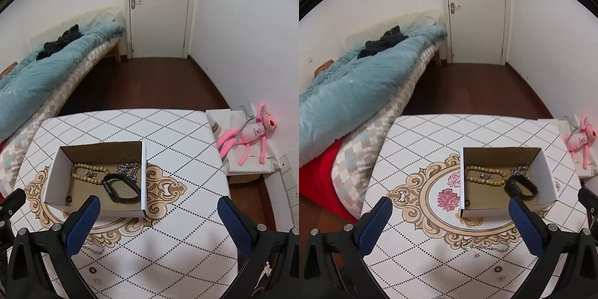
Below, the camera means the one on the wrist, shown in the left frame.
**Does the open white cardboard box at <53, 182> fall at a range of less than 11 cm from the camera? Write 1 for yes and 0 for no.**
0

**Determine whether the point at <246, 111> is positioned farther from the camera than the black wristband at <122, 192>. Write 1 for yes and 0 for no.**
1

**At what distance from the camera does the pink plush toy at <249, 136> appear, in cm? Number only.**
59.4

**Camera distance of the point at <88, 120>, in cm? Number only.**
38.6

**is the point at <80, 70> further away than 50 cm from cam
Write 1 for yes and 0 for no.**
1

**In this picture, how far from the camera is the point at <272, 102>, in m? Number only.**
0.507

